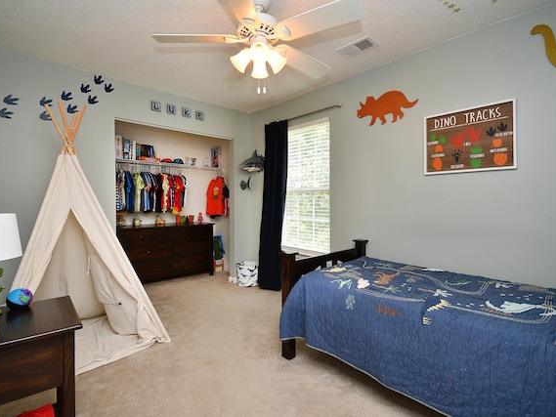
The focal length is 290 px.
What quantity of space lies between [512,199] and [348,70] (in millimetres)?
1924

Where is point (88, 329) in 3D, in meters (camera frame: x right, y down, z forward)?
(-1.77, 1.13, 2.68)

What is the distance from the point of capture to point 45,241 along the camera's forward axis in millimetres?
2271

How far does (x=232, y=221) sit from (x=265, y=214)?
2.04 ft

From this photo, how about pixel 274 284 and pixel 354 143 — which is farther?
pixel 274 284

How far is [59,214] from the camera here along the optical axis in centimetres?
234

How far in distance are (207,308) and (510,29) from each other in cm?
374

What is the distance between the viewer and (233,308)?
3.34 meters

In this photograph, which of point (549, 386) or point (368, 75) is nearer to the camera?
point (549, 386)

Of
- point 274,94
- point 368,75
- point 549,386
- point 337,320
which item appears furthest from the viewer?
point 274,94

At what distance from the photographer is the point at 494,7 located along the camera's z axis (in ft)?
6.96

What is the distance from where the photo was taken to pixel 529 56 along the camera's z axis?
219 centimetres

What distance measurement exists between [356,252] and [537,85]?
6.38ft

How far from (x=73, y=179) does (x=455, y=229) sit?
10.7ft

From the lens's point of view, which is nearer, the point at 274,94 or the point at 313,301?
the point at 313,301

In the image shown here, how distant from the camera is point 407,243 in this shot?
2826mm

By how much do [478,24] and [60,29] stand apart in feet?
10.9

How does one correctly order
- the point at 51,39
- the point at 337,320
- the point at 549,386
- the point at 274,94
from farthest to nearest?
the point at 274,94, the point at 51,39, the point at 337,320, the point at 549,386

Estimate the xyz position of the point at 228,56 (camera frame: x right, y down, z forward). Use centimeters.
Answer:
(-47, -143, 274)

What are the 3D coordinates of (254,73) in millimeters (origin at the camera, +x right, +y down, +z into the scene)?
(-161, -919, 1992)

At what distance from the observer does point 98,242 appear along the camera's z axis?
7.96ft

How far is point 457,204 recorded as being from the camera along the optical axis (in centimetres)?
253

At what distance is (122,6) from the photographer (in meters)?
2.03
